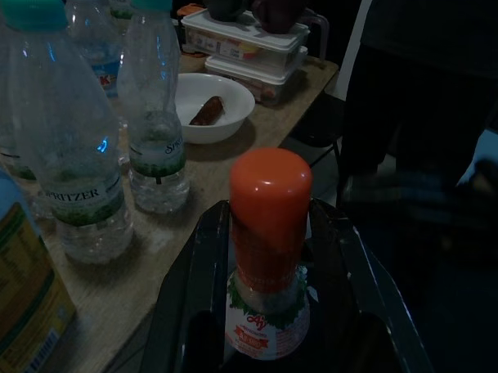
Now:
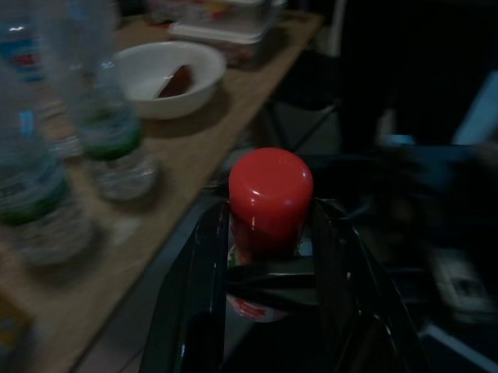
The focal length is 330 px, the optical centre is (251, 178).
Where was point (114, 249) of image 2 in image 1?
[149, 256]
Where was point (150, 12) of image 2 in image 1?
[186, 43]
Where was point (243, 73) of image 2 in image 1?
[266, 109]
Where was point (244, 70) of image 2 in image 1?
[267, 107]
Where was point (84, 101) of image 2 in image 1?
[152, 124]
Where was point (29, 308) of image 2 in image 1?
[74, 302]
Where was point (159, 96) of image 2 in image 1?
[191, 121]
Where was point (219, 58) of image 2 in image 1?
[249, 94]
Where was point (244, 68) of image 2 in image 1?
[267, 104]
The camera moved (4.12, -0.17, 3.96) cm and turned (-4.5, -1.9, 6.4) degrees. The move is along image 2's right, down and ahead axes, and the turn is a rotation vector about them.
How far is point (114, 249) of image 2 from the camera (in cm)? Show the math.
Match in image 1: (149, 256)
Lens distortion: small
With the camera's turn undone = (149, 256) rotated by (4.5, 1.9, -6.4) degrees = (170, 238)
Parallax in x = 170 - 114 = 56 px
Pixels from centre = 170 - 251 = -81 px
Depth = (focal length × move right - pixels from centre × move ahead) / parallax = (330 × 4.12 - (-81) × 3.96) / 56 = (1359.6 - (-320.76)) / 56 = 1680.36 / 56 = 30.0 cm
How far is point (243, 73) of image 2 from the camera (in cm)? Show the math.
Match in image 1: (266, 109)
Lens distortion: small
With the camera's turn undone = (266, 109) rotated by (4.5, 1.9, -6.4) degrees = (268, 79)
Parallax in x = 268 - 243 = 25 px
Pixels from centre = 268 - 251 = 17 px
Depth = (focal length × move right - pixels from centre × move ahead) / parallax = (330 × 4.12 - 17 × 3.96) / 25 = (1359.6 - 67.32) / 25 = 1292.28 / 25 = 51.7 cm
